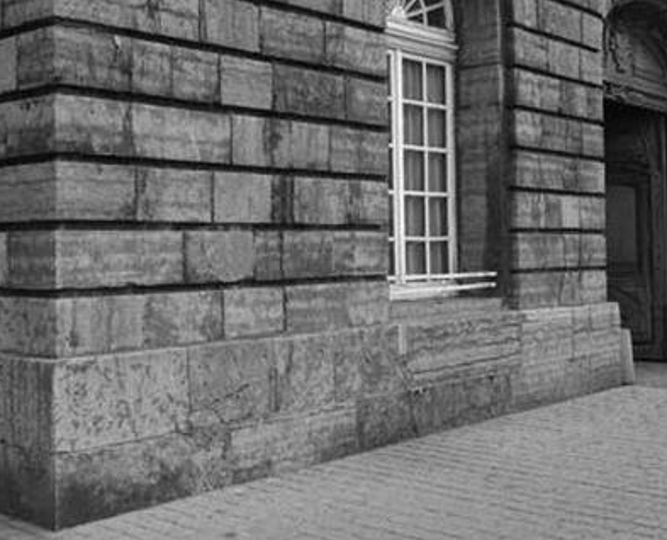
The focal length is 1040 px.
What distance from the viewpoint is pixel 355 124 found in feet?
26.8

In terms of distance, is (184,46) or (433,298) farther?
(433,298)

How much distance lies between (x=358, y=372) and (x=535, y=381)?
113 inches

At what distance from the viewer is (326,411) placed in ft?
25.6

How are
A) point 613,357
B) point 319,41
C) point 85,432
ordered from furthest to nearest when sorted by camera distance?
point 613,357, point 319,41, point 85,432

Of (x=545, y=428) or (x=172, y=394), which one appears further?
(x=545, y=428)

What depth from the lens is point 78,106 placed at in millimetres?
6270

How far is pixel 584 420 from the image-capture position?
9.64 meters

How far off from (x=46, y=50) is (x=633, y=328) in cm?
1059

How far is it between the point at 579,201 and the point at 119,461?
6.41 meters

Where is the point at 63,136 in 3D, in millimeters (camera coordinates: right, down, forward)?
(-1601, -792, 6203)

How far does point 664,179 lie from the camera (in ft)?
47.6

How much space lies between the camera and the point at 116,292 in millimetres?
6448

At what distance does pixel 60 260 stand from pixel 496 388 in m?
4.89

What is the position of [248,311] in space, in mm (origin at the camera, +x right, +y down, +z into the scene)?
(-588, 287, 7281)

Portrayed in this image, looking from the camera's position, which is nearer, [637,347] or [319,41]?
[319,41]

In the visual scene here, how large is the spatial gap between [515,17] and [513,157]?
4.48 ft

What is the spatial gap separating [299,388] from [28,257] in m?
2.22

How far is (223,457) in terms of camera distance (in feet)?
23.0

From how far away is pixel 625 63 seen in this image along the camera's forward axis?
13.3 m

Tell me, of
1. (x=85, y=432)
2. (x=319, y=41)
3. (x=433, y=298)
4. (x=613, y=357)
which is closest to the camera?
(x=85, y=432)

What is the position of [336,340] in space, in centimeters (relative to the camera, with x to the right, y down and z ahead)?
(3, 53, 788)

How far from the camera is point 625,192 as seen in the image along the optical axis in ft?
48.3
